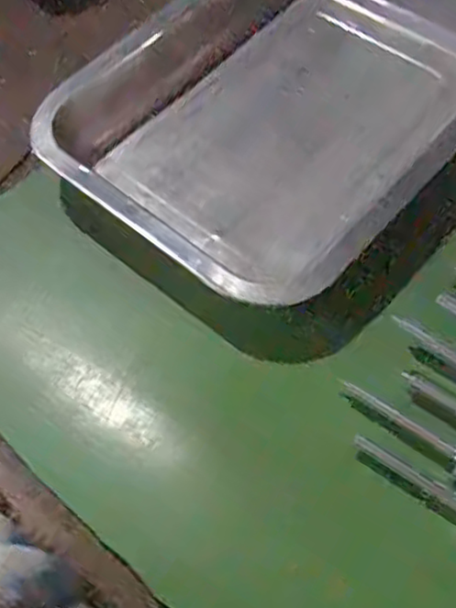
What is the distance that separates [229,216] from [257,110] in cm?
7.8

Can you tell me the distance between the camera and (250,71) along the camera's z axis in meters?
0.420

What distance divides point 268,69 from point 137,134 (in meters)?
0.091

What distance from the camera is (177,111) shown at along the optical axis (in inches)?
16.06

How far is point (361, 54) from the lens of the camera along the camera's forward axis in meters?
0.426

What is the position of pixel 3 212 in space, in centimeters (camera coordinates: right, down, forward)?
(-12.6, -5.1, 38.6)

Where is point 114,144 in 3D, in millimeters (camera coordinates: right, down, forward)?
(-65, -91, 396)

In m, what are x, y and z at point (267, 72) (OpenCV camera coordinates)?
(0.024, -0.140, 0.420)

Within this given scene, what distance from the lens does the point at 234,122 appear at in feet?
1.316

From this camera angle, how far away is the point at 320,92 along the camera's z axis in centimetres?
41.2

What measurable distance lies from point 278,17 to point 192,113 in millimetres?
94

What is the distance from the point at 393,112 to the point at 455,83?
0.041 meters

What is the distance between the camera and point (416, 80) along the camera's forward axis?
41.0 cm

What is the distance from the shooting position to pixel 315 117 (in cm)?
40.4

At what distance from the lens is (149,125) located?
0.405 m

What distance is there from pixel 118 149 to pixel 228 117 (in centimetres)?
6.7

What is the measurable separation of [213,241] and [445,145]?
12.6 cm

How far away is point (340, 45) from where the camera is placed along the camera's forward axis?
0.430 meters
